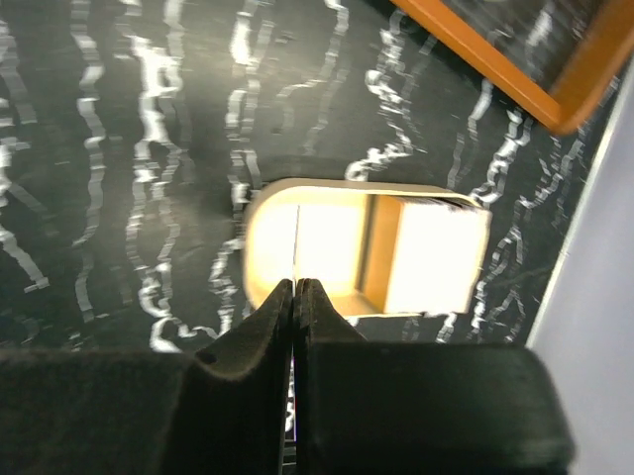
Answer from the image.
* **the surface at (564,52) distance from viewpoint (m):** 0.325
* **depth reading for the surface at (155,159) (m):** 0.265
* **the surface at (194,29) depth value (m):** 0.246
